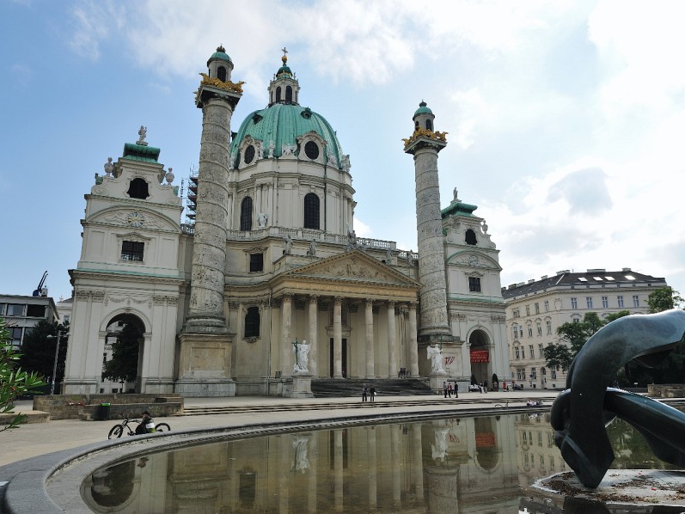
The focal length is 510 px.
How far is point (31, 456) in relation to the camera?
434 inches

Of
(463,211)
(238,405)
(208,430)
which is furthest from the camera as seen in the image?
(463,211)

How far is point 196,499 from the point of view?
7688 mm

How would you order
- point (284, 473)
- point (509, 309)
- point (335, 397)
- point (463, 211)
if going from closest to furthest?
point (284, 473)
point (335, 397)
point (463, 211)
point (509, 309)

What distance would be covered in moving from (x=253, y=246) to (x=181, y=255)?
6184 mm

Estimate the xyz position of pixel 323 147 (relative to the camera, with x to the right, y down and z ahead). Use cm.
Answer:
(-189, -1105, 5192)

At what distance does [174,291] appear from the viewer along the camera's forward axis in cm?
3789

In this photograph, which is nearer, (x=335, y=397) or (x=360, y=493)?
(x=360, y=493)

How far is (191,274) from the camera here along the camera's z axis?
39524 mm

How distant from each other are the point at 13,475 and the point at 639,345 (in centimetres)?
993

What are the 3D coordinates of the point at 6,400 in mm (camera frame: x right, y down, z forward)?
(-3913, 1668, 6104)

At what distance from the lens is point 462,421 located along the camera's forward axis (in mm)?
19629

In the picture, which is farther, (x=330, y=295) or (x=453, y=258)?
(x=453, y=258)

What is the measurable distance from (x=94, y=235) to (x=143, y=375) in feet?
33.9

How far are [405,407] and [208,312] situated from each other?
1596 centimetres

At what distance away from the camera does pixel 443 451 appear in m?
11.9

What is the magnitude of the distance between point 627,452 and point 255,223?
39.8 meters

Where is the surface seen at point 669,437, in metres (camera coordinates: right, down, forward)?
(4.86, 2.67, 7.50)

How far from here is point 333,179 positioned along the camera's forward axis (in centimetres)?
5095

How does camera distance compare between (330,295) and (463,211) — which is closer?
(330,295)

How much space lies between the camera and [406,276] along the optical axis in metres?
42.0

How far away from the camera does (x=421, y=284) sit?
4377 cm

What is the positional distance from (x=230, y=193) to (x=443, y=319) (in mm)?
23672
